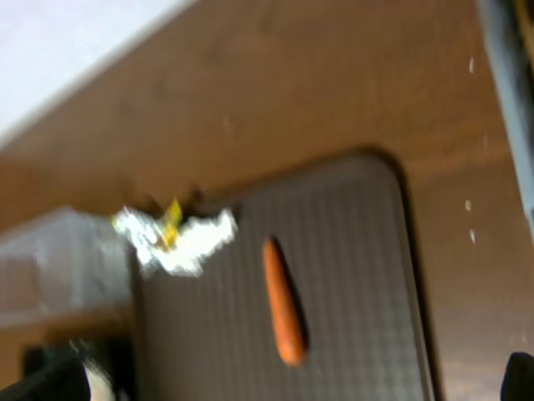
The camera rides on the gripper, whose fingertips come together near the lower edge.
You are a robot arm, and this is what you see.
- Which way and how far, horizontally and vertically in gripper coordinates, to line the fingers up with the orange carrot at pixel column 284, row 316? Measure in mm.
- left 3 mm / down 195 mm
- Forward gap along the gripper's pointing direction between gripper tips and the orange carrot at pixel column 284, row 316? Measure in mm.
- 305 mm
